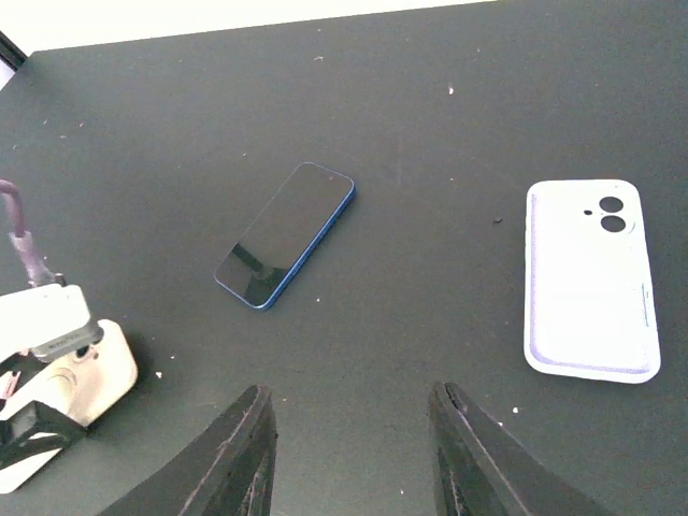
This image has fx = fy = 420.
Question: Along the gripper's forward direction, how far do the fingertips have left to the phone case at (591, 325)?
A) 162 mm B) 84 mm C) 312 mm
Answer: A)

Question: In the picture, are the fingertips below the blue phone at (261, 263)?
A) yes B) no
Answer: A)

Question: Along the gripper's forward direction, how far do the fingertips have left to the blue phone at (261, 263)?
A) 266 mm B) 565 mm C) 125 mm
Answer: A)

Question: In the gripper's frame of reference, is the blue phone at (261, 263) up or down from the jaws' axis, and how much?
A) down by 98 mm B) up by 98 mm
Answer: A)

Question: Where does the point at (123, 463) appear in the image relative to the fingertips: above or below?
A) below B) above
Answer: A)

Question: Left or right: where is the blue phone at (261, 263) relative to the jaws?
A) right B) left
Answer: B)

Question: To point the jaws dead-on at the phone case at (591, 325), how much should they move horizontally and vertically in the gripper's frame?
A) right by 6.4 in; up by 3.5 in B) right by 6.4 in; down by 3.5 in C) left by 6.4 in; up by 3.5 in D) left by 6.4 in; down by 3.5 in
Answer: B)

